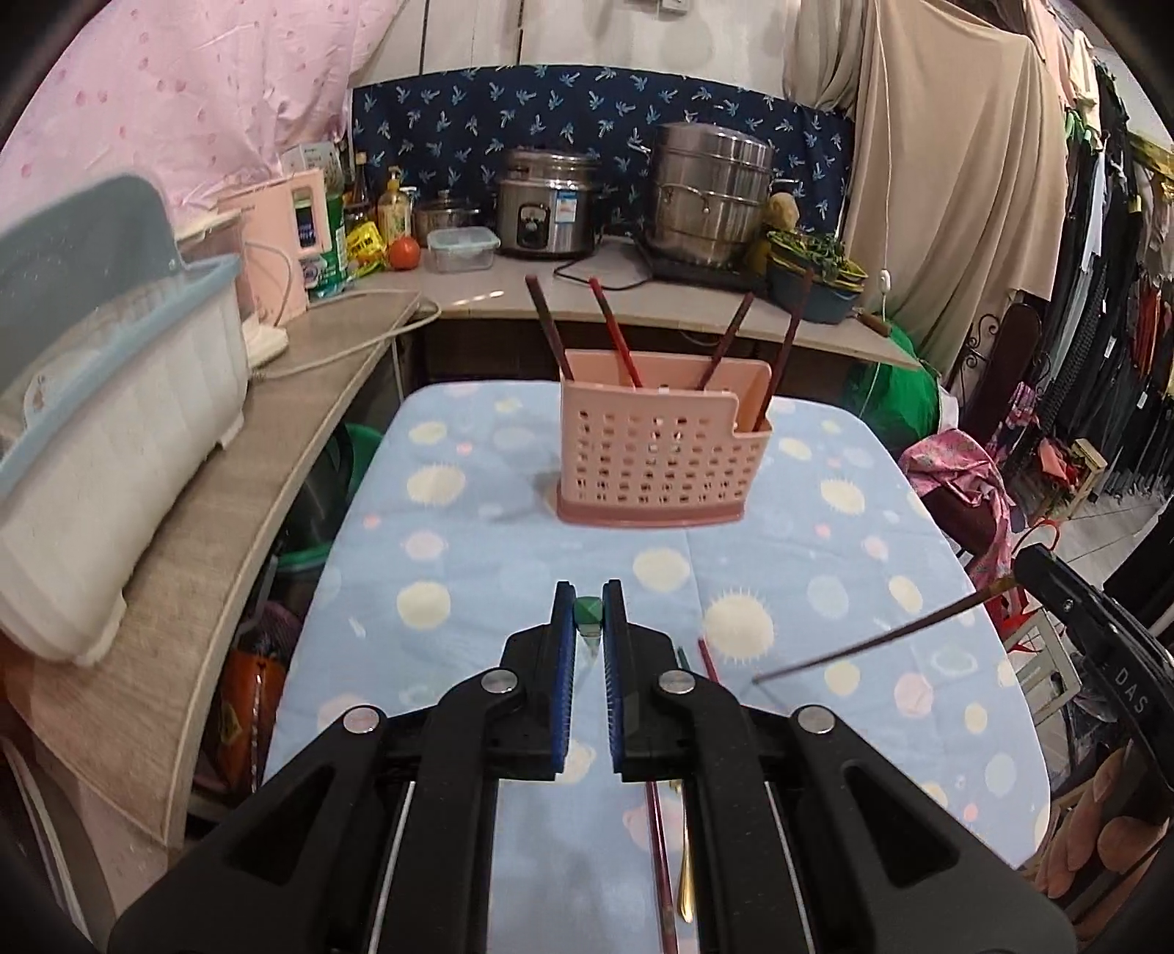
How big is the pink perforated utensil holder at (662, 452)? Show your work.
Real span ≈ 15.9 cm
Edges: (661, 527), (668, 354)
Span in pixels = √((668 − 661)² + (527 − 354)²) = 173 px
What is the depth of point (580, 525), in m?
0.42
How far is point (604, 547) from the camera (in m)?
0.40
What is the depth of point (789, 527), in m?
0.43
